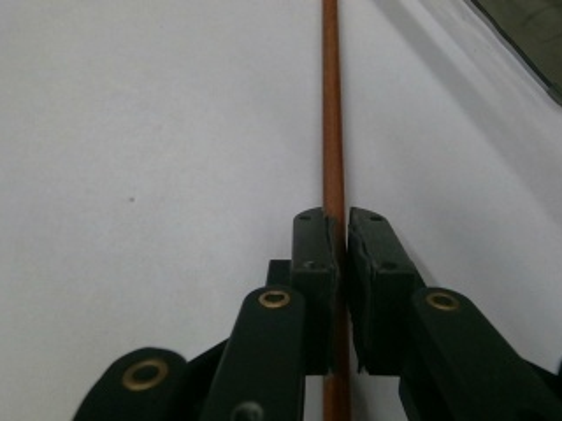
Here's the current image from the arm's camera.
Prompt: From the camera's point of view, which is nearer: the spot at pixel x=83, y=320 or the spot at pixel x=255, y=34?
Response: spot at pixel x=83, y=320

Prompt: Length of the straight line joining the spot at pixel x=83, y=320 and the chopstick at x=331, y=106, in m?
Response: 0.099

Prompt: Tell me how far into the scene the spot at pixel x=146, y=171 sits, measured from the camera. Answer in m.
Response: 0.122

Prompt: At what distance from the camera does the chopstick at x=331, y=106 appear, in m?
Response: 0.126

Prompt: I'm wondering how far the spot at pixel x=255, y=34 is from the spot at pixel x=336, y=174. Answer in m.
Response: 0.061

Prompt: What's the depth of the spot at pixel x=327, y=176 in this frame, in m?
Response: 0.120

